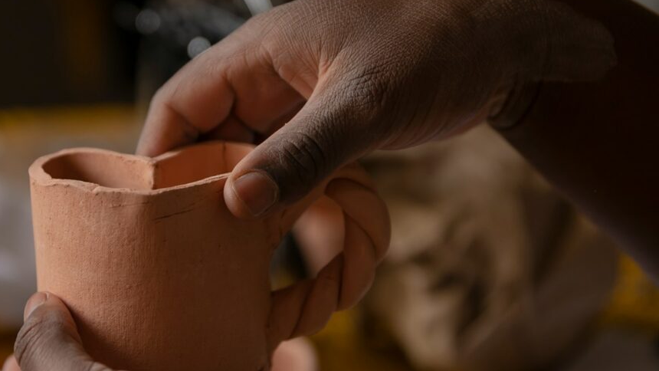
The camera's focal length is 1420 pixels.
distance from camera to the beige cloth bag at pixel column 484, row 261 in millimeters? Roughly is fine.

About 691 mm.

Would the spot at pixel column 517, row 326 be farther from the viewpoint than the terracotta cup at pixel column 191, row 264?

yes

please estimate depth for the spot at pixel column 503, row 201
(Unit: millimeters) Roughly is fine.

The spot at pixel column 503, row 201 sits about 690 mm away.

